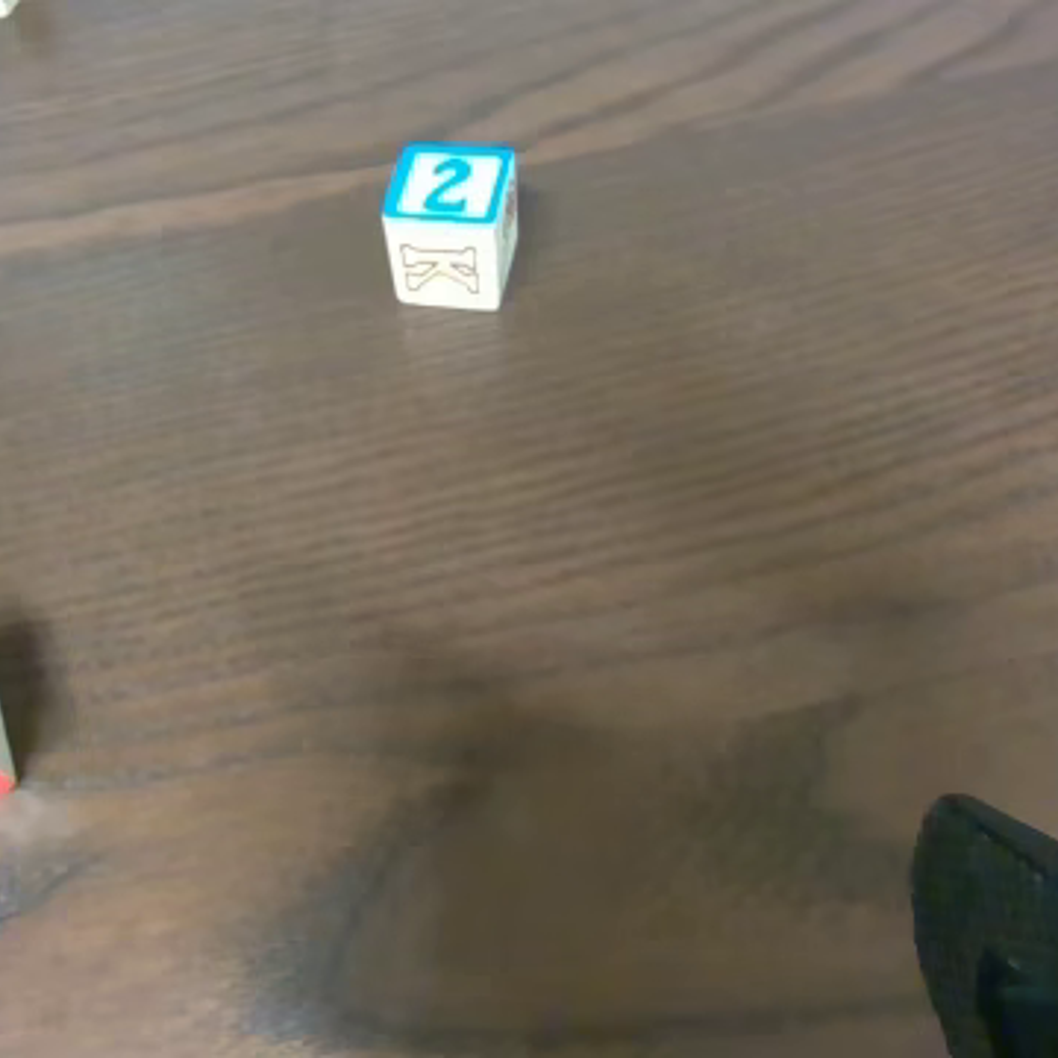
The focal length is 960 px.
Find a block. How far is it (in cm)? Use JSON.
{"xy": [448, 210], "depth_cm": 23.5}
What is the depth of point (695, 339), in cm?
24.4
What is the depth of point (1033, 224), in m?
0.253
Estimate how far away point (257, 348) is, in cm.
25.9
